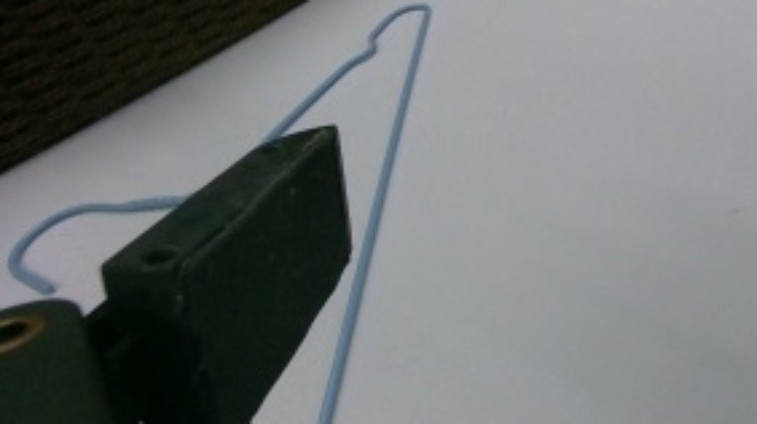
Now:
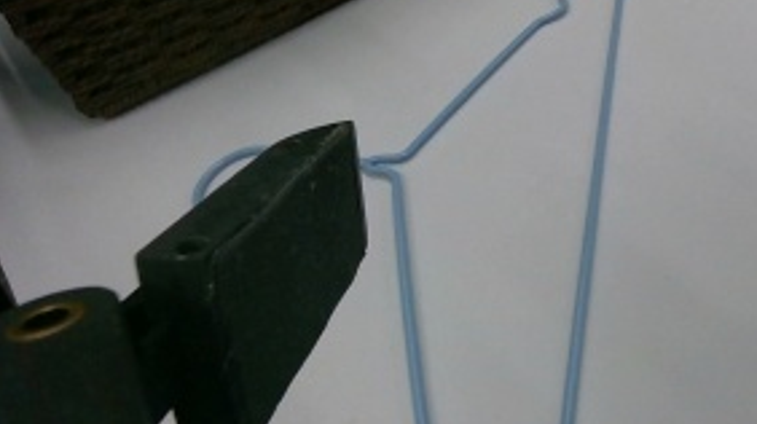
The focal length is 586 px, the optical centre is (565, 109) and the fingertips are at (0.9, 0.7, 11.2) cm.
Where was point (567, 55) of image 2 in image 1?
[372, 86]
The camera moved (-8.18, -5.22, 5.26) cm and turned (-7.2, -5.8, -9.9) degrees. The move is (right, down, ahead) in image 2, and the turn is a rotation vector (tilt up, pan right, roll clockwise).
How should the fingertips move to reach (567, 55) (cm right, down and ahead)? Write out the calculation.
In image 1: (372, 86)
Lens distortion: small
With the camera's turn undone = (372, 86) rotated by (7.2, 5.8, 9.9) degrees = (446, -14)
Disparity in x = 446 − 567 = -121 px
Pixels from centre = 446 − 565 = -119 px
Depth = (focal length × move right − pixels from centre × move ahead) / disparity = (586 × (-8.18) − (-119) × 5.26) / (-121) = (-4793.48 − (-625.94)) / (-121) = -4167.54 / (-121) = 34.4 cm
Right of the camera = (x − centre x) × depth / focal length = (567 − 565) × 34.4 / 586 = 0.1 cm
Down from the camera = (y − centre y) × depth / focal length = (55 − 109) × 34.4 / 586 = -3.2 cm
From the fingertips = (right, down, depth) − fingertips = (0.1, -3.2, 34.4) − (0.9, 0.7, 11.2) = (-0.8, -3.9, 23.2) cm
Between the fingers? no
